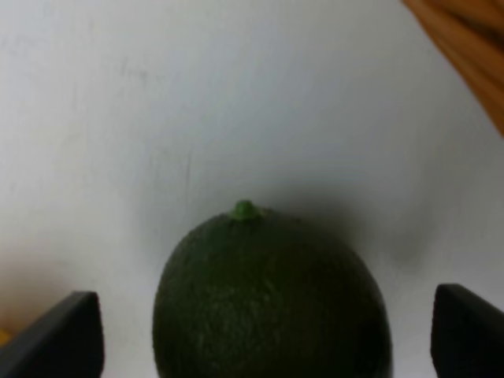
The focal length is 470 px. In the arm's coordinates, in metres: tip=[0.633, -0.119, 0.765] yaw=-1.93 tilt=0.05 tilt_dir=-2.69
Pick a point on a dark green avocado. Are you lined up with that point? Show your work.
Dark green avocado: at (272, 302)
Going straight down, the gripper lands at: (262, 252)
Error right in the image ≈ -0.001 m
Error up in the image ≈ 0.018 m, after correcting for the viewing angle (in raw pixels, the point is below the landing spot)
Image right, in the arm's axes = (cos(yaw), sin(yaw)) = (cos(-1.93), sin(-1.93)) = (-0.352, -0.936)
Image up, in the arm's axes = (-sin(yaw), cos(yaw)) = (0.936, -0.352)
Move = error right * image right + error up * image up = -0.001 * (-0.352, -0.936) + 0.018 * (0.936, -0.352) = (0.017, -0.005) m
New position = tip + move = (0.633, -0.119) + (0.017, -0.005) = (0.650, -0.124) m
Length of the move = sqrt(0.017^2 + (-0.005)^2) = 0.018 m
Lined up (within 0.02 m)? 0.018 < 0.02, so yes
